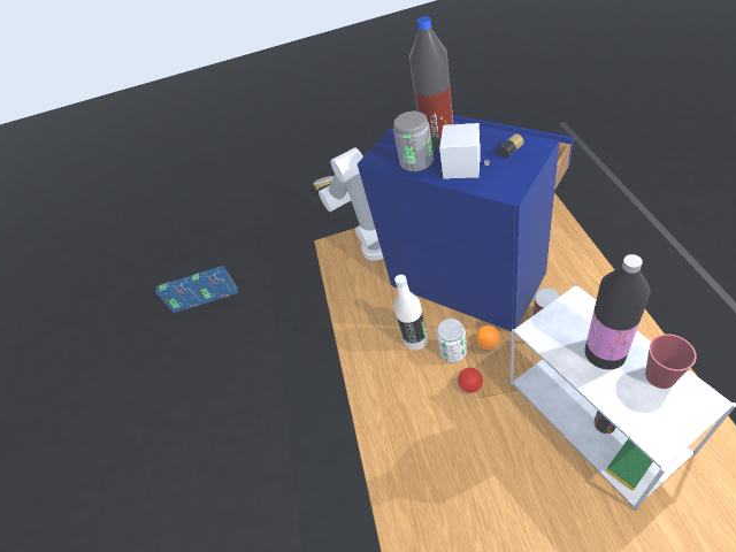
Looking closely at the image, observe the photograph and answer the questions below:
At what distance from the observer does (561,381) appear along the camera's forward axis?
4.310 ft

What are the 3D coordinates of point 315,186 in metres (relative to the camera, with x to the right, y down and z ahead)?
(-0.205, -0.356, 1.965)

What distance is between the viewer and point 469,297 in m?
1.449

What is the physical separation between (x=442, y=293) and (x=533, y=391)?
1.317 ft

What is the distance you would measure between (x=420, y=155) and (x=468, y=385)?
0.627m

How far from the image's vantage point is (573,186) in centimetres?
180.3

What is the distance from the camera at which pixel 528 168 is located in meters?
1.145

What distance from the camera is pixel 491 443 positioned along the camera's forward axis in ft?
4.139

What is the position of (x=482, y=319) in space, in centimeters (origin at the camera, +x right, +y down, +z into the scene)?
(35.9, 13.4, 149.9)

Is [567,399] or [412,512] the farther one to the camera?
[567,399]

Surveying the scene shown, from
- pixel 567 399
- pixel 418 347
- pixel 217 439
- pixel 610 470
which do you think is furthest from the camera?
pixel 217 439

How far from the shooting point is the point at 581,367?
3.448ft

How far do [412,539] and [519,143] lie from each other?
99.3cm

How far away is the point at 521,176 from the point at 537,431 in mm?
661

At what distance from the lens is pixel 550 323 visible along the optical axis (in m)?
1.138

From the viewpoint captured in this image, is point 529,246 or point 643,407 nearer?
point 643,407

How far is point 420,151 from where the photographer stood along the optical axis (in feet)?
3.850
